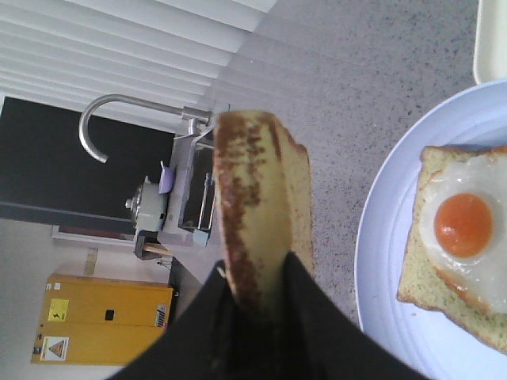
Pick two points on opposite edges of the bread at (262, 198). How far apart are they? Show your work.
Real size ~ 5.5 cm
Endpoints: (260, 111), (267, 320)
Size in the image = sqrt((267 - 260)**2 + (320 - 111)**2) = 209 px
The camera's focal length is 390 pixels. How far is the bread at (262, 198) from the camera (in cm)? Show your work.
Distance = focal length * real size / size in the image = 390 * 5.5 / 209 = 10.3 cm
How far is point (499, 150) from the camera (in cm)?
22.6
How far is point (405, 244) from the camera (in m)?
0.289
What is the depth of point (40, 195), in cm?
187.8
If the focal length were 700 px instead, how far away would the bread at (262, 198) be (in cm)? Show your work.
Distance = focal length * real size / size in the image = 700 * 5.5 / 209 = 18.4 cm
